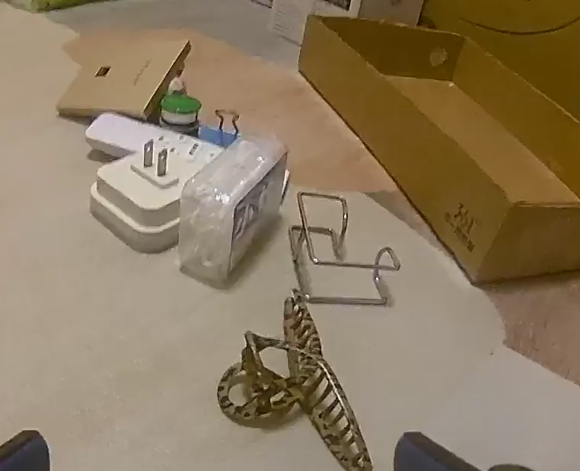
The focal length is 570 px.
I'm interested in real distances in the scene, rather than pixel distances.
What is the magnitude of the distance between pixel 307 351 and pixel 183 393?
63 millimetres

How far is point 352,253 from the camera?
1.200 ft

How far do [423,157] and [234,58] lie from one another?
27.4cm

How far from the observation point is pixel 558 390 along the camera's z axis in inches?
11.90

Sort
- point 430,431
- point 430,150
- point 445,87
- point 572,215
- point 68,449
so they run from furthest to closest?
point 445,87, point 430,150, point 572,215, point 430,431, point 68,449

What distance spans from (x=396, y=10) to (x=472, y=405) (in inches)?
20.00

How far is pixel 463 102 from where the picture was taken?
62.5 centimetres

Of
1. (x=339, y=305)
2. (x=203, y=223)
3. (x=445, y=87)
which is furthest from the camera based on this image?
(x=445, y=87)

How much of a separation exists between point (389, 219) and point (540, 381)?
0.521 ft

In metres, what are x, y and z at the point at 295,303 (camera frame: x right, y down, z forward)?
(0.003, 0.037, 0.308)

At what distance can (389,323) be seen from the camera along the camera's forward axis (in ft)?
1.054

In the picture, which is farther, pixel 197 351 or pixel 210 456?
pixel 197 351

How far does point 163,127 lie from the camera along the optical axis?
0.413 meters

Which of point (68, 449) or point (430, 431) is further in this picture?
point (430, 431)

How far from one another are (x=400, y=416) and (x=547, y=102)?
410 millimetres

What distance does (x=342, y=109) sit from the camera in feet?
1.691

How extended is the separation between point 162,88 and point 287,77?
0.606ft

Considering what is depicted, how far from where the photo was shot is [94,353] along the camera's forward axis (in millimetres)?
260

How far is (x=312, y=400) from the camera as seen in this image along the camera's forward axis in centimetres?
25.7

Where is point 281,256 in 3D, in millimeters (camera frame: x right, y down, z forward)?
(-5, 13, 347)

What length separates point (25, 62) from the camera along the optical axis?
0.510 meters

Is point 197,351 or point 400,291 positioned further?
point 400,291

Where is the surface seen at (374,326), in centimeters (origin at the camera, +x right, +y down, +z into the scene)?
(4.9, 5.1, 31.7)
